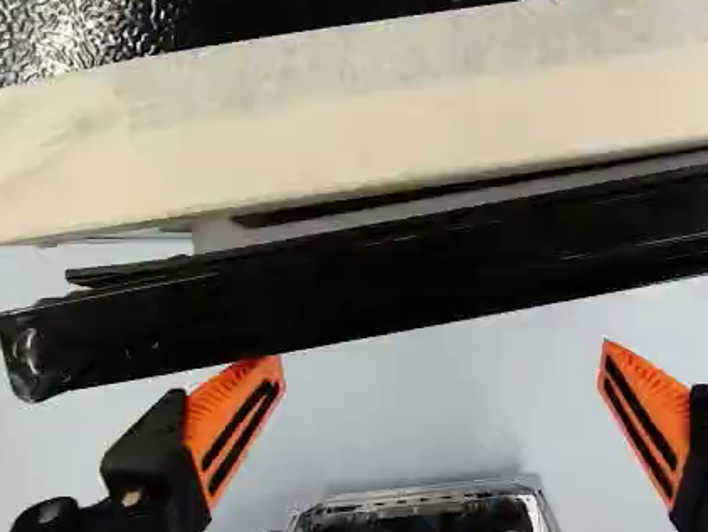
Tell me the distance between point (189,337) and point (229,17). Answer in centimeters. 10.5 centimetres
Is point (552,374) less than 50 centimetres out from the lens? nope
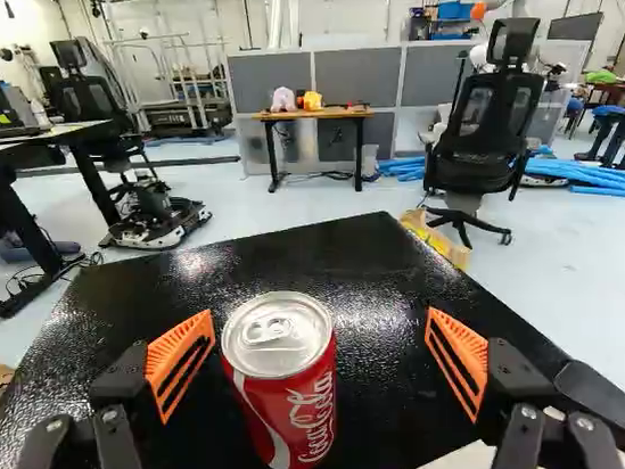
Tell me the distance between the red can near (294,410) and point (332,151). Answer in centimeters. 298.8 centimetres
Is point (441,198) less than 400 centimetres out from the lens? yep
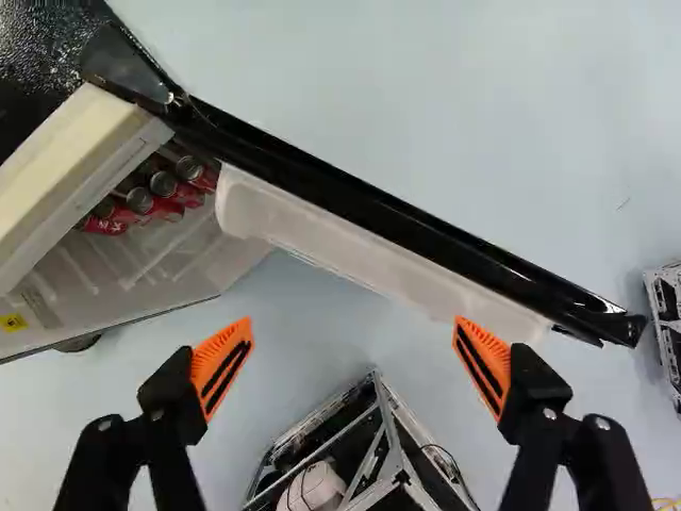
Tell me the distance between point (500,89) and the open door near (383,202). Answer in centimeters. 117.8 centimetres
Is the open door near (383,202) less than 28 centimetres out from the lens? yep
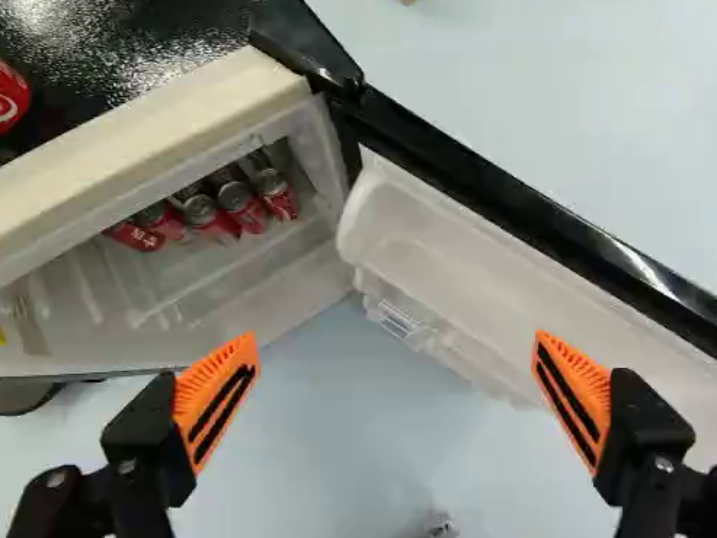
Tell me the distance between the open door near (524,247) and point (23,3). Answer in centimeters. 44.6 centimetres
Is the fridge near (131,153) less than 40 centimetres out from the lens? yep
